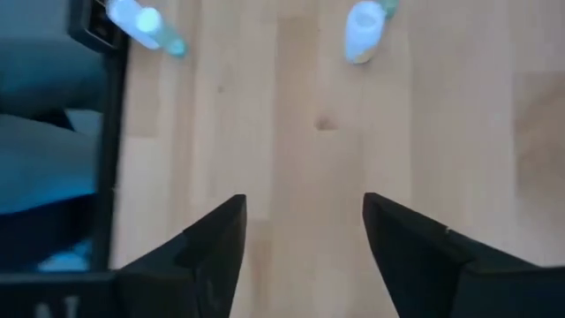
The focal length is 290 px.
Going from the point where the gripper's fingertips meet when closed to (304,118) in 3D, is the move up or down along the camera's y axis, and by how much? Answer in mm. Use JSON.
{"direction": "up", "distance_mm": 60}

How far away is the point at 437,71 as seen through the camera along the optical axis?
286 mm

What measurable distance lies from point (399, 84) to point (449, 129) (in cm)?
6.6

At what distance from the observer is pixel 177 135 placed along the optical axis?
0.332 m

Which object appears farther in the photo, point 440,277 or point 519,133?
point 519,133

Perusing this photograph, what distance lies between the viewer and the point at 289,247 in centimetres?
29.6

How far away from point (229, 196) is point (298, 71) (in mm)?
157

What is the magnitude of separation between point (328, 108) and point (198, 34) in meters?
0.182

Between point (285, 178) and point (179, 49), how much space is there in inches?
7.69

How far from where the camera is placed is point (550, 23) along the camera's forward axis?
0.272 metres

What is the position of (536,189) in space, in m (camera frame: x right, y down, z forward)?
(0.233, 0.029, 0.260)

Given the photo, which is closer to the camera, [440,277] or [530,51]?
[440,277]

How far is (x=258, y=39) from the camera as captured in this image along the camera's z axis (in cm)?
32.5

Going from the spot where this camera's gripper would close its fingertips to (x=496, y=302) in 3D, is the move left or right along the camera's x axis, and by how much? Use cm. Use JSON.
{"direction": "right", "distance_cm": 2.8}

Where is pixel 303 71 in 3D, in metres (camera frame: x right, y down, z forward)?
(0.022, -0.095, 0.312)

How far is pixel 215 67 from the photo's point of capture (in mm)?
331

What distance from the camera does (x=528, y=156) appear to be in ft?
0.865

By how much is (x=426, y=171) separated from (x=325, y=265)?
0.137m

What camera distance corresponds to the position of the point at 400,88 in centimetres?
29.1

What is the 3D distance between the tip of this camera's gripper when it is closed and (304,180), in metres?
0.191

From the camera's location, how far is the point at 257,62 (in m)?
0.323

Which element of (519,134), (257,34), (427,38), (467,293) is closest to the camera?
(467,293)

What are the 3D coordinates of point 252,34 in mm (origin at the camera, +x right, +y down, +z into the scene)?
(-35, -142, 327)

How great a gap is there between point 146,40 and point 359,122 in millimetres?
254

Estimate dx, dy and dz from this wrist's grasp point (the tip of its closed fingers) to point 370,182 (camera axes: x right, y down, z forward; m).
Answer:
(0.077, 0.006, 0.178)

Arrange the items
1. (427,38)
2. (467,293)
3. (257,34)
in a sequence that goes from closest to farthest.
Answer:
(467,293) < (427,38) < (257,34)

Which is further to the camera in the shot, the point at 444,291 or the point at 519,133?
the point at 519,133
